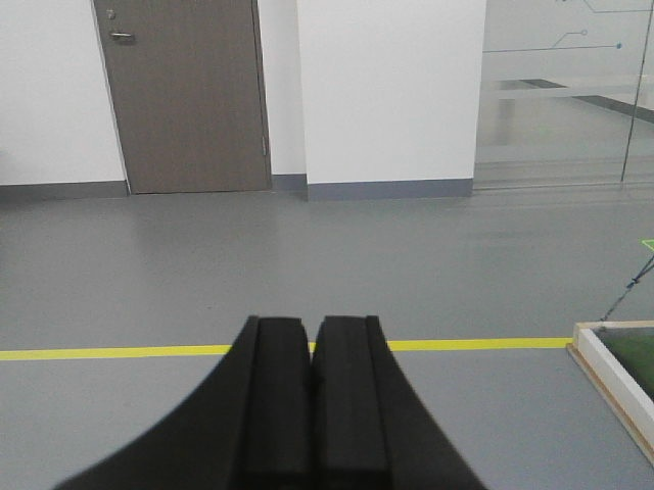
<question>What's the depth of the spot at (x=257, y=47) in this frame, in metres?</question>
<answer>2.891 metres</answer>
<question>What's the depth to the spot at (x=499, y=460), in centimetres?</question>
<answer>118.6 centimetres</answer>
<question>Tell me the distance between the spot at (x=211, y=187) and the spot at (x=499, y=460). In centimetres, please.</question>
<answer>241.9 centimetres</answer>
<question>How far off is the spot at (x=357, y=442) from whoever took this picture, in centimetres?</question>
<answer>8.7 centimetres</answer>
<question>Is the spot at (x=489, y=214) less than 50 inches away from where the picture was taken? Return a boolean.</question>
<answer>False</answer>
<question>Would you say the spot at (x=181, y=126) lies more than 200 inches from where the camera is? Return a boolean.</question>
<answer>False</answer>
